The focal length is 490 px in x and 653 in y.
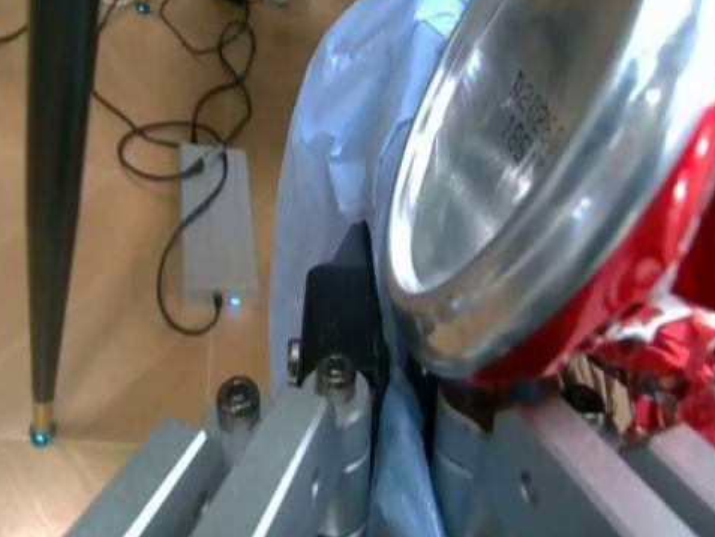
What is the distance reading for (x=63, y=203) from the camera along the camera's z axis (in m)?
0.437

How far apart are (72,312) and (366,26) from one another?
802 mm

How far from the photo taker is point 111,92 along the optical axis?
38.13 inches

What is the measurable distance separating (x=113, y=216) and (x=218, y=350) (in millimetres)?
271

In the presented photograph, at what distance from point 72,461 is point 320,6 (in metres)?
1.063

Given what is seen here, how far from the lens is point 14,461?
661mm

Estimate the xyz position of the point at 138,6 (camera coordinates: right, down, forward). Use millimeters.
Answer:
(-512, -457, 1092)

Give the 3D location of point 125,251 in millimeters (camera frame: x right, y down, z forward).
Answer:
(-417, -23, 845)

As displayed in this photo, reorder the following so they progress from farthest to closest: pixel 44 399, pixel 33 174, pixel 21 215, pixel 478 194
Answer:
pixel 21 215
pixel 44 399
pixel 33 174
pixel 478 194

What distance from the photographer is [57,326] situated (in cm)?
54.1

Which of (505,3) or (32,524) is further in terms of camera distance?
(32,524)

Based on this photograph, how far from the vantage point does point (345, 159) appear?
130 mm

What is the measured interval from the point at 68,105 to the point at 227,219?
1.789 ft

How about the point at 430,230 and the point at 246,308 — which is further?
the point at 246,308

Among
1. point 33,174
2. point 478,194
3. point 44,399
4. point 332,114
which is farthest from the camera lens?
point 44,399

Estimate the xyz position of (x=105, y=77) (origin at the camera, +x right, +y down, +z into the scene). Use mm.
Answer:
(-528, -300, 979)

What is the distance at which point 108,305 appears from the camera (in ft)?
2.617

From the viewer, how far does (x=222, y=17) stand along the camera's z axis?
3.897ft

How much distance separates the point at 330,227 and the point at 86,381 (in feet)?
2.449

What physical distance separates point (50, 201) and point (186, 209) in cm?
47.0

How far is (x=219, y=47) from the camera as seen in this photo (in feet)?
3.745

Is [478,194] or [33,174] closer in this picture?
[478,194]

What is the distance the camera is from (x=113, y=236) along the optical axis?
84.8 centimetres
